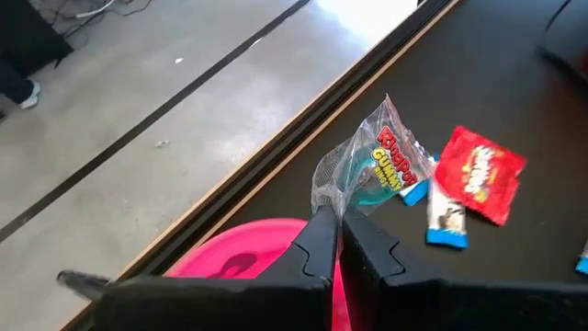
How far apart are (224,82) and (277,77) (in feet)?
1.002

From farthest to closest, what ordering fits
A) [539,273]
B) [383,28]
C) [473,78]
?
[383,28] → [473,78] → [539,273]

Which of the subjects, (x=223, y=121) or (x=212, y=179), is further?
(x=223, y=121)

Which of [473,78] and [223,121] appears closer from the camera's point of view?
[473,78]

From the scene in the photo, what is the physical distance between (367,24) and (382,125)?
1891 mm

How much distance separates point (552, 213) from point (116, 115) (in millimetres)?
1913

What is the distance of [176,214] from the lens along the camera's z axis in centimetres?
128.3

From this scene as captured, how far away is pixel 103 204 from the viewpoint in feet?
4.490

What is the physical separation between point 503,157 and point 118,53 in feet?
7.609

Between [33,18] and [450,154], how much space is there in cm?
261.2

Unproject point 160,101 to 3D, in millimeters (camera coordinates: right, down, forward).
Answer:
(-769, -377, 1669)

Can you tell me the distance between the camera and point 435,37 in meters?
0.413

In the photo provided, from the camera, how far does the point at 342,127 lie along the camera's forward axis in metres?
0.357

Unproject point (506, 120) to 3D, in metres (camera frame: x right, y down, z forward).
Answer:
(0.235, -0.053, 0.329)

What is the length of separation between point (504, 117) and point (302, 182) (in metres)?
0.239

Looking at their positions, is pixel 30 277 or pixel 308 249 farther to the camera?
pixel 30 277

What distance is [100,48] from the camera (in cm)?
203.9

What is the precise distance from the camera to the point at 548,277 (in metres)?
0.248

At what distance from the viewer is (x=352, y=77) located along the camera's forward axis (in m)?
0.383

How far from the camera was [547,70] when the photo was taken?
0.356 metres

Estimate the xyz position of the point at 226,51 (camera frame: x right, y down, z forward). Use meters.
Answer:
(-0.430, -0.713, 1.813)

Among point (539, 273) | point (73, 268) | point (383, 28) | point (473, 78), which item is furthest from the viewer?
point (383, 28)

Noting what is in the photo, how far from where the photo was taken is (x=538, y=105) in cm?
33.3
